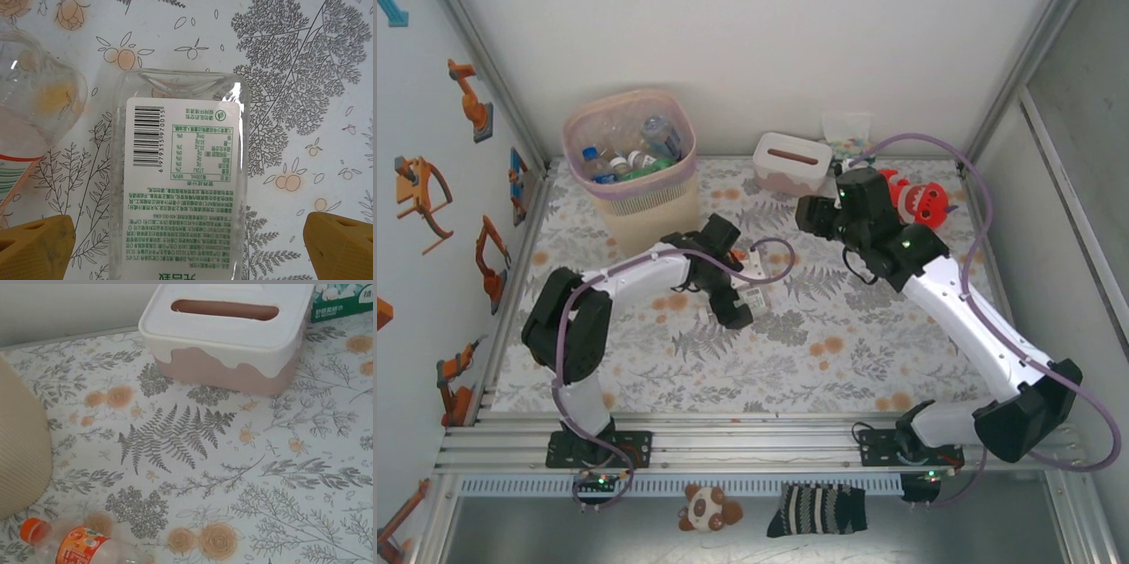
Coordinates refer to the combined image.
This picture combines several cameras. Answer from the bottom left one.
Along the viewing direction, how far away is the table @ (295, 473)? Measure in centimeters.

40.3 cm

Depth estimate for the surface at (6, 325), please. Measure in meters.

0.658 m

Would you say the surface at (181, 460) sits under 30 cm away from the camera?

no

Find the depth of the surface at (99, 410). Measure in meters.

0.514 m

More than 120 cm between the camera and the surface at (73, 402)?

no

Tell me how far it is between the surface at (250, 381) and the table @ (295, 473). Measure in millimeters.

121 mm

